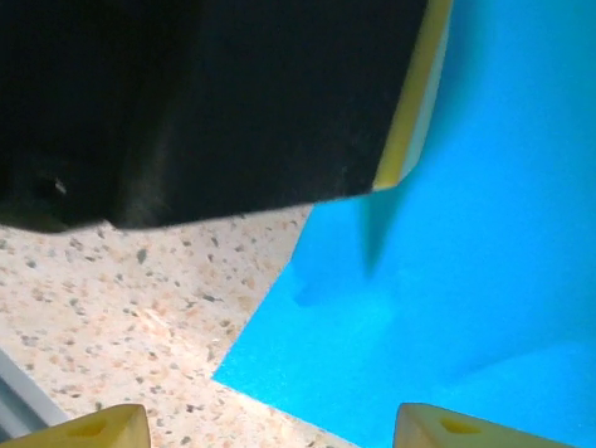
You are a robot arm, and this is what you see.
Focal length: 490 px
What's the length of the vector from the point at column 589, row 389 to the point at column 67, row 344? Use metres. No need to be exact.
about 0.16 m
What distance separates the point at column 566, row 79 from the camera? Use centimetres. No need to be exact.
about 13 cm
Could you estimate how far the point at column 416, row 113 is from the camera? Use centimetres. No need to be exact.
about 7 cm
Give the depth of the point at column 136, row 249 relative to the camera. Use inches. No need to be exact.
about 6 in
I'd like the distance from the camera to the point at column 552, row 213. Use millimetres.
about 128 mm
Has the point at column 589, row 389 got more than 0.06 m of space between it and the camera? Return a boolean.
true
